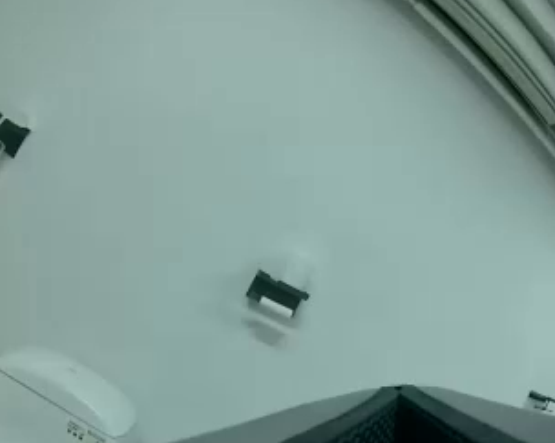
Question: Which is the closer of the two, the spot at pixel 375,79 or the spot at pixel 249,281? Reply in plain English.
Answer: Going with the spot at pixel 249,281.

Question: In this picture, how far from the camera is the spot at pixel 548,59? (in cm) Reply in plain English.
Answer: The camera is 77.2 centimetres from the spot at pixel 548,59.

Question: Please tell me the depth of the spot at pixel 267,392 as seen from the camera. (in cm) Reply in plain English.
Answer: Looks like 84.0 centimetres.

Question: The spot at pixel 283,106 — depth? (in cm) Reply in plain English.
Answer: That's 95.5 centimetres.

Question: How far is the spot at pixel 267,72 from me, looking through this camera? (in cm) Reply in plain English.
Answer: 96.0 centimetres from the camera.

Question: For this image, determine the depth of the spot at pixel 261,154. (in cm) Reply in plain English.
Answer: Approximately 92.8 centimetres.

